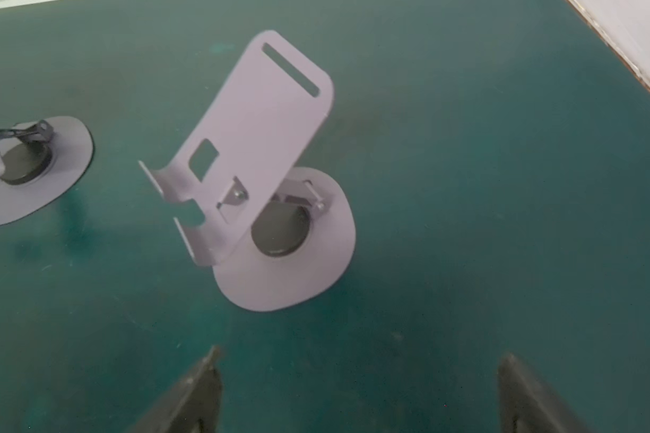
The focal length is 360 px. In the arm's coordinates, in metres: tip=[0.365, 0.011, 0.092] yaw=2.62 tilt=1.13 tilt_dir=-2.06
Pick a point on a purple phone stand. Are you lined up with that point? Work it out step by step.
Purple phone stand: pixel (261, 173)
Spot straight below the gripper: (366, 412)
Error right in the image ≈ -0.036 m
Error up in the image ≈ 0.068 m
Image right, in the arm's axes = (cos(yaw), sin(yaw)) = (cos(2.62), sin(2.62)) = (-0.867, 0.498)
Image up, in the arm's axes = (-sin(yaw), cos(yaw)) = (-0.498, -0.867)
Move = error right · image right + error up · image up = -0.036 · (-0.867, 0.498) + 0.068 · (-0.498, -0.867) = (-0.003, -0.077) m
Goal = tip + move = (0.365, 0.011) + (-0.003, -0.077) = (0.362, -0.066) m
Distance to move = √((-0.003)² + (-0.077)²) = 0.077 m
Lined up (within 0.02 m)? 0.077 ≥ 0.02, so no
